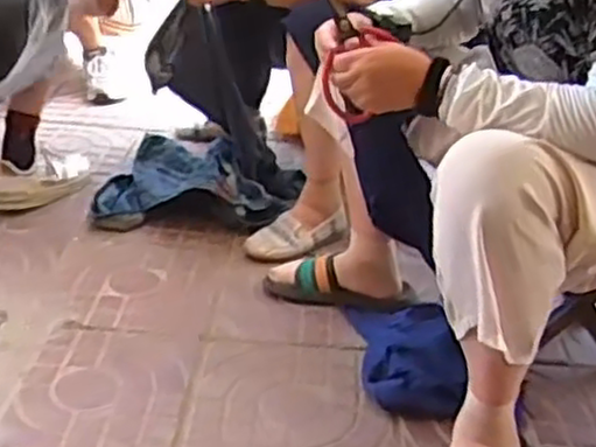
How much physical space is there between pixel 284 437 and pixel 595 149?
0.62m

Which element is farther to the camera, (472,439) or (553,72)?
(472,439)

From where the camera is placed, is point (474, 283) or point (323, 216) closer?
point (474, 283)

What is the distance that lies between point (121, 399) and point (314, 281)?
42.2 centimetres

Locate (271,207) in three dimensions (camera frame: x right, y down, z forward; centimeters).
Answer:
(-5.5, -3.5, 175.7)

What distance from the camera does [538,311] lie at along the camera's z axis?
0.98 meters

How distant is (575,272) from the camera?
0.98m

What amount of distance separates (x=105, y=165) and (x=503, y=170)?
1306 mm

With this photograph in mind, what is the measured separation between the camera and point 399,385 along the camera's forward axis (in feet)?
4.25

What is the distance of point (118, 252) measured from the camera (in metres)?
1.69

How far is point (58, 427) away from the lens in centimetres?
123.7

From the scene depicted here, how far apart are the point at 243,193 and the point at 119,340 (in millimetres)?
473

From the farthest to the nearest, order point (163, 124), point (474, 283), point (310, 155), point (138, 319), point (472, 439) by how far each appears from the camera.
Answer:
1. point (163, 124)
2. point (310, 155)
3. point (138, 319)
4. point (472, 439)
5. point (474, 283)

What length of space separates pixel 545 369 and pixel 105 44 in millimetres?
1580

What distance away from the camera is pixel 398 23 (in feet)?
3.74

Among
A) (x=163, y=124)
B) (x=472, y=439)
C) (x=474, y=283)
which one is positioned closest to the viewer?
(x=474, y=283)

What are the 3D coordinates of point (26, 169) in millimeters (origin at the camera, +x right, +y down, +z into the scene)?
(-569, -114, 1774)

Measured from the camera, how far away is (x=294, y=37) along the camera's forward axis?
153.5cm

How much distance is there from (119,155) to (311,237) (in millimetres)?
593

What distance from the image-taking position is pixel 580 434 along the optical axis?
1.27 metres

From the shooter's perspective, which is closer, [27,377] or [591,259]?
[591,259]

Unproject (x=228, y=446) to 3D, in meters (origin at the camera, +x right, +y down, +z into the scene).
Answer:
(-0.100, 0.320, 1.227)

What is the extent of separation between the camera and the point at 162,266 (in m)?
1.65
